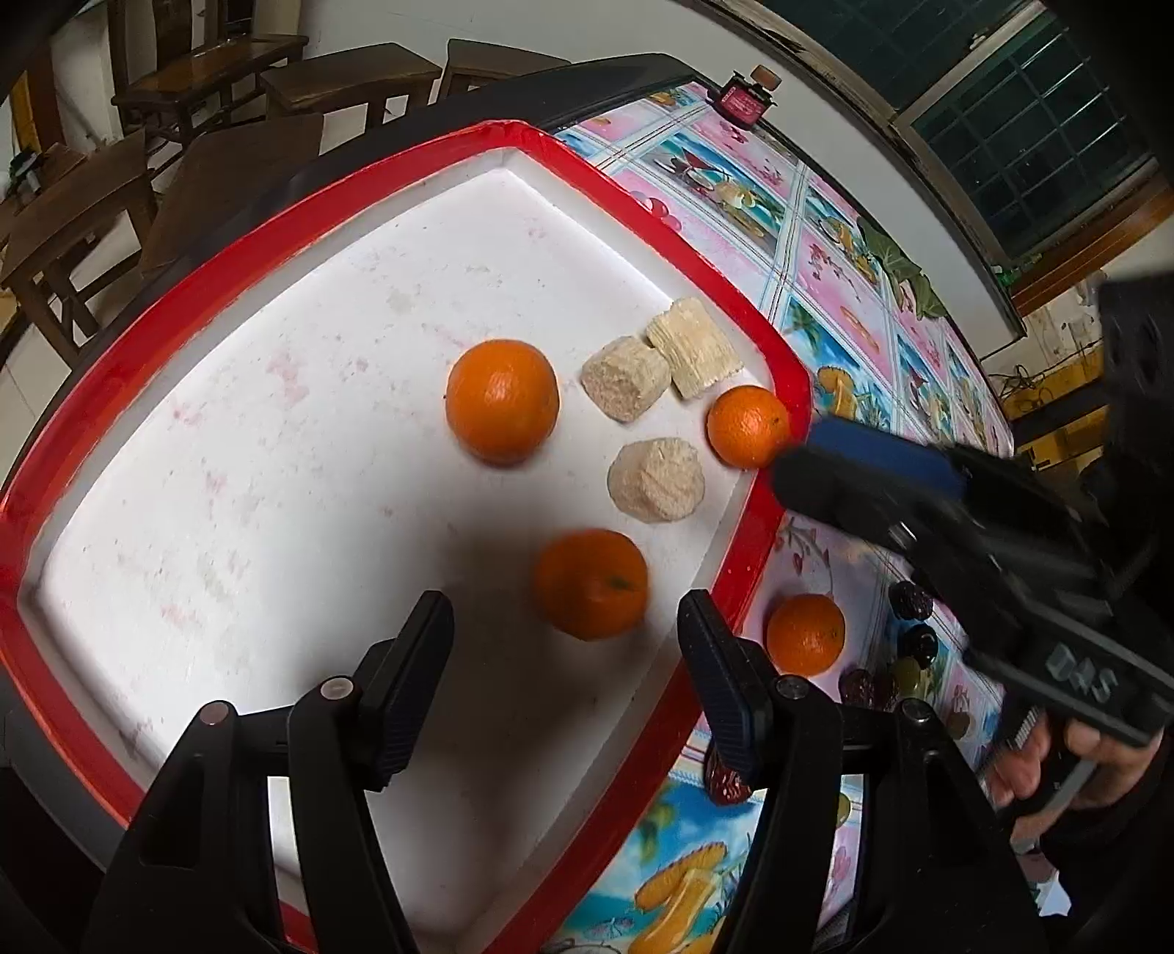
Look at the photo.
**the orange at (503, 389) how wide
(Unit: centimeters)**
About 3.3 cm across.

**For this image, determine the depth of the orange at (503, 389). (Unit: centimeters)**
It's roughly 11.9 cm from the lens.

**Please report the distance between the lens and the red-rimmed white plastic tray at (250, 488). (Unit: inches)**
About 4.5 in from the camera.

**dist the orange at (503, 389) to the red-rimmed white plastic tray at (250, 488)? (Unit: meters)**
About 0.083 m.

